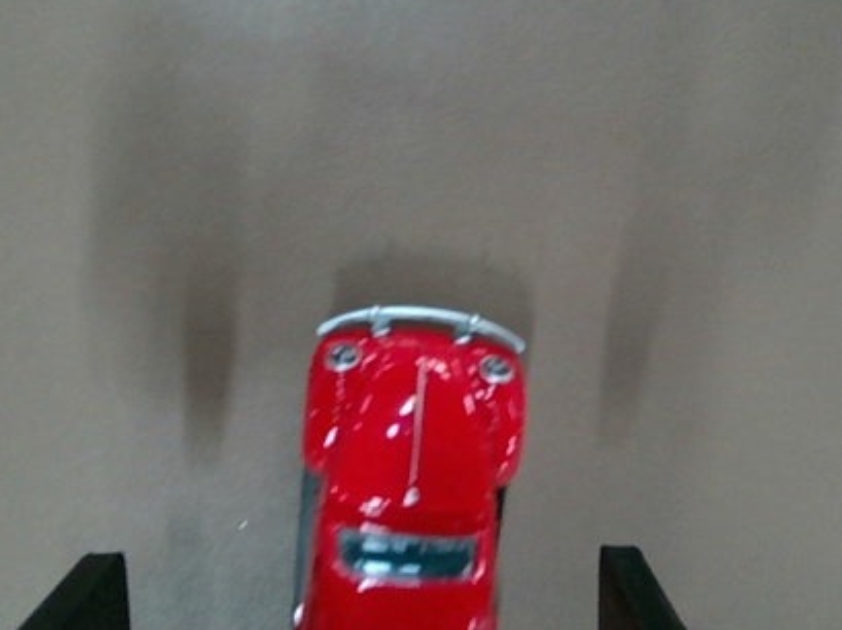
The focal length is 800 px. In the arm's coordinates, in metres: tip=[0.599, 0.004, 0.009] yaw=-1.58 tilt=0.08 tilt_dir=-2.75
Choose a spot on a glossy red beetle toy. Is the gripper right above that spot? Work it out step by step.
Glossy red beetle toy: pixel (414, 431)
Going straight down, the gripper lands at: (368, 565)
Offset right in the image ≈ 0.011 m
Offset up in the image ≈ 0.034 m
Image right, in the arm's axes = (cos(yaw), sin(yaw)) = (cos(-1.58), sin(-1.58)) = (-0.009, -1.000)
Image up, in the arm's axes = (-sin(yaw), cos(yaw)) = (1.000, -0.009)
Move = offset right × image right + offset up × image up = 0.011 × (-0.009, -1.000) + 0.034 × (1.000, -0.009) = (0.034, -0.011) m
Target = tip + move = (0.599, 0.004) + (0.034, -0.011) = (0.633, -0.007) m
Distance to move = √(0.034² + (-0.011)²) = 0.036 m
Lined up (within 0.02 m)? 0.036 ≥ 0.02, so no
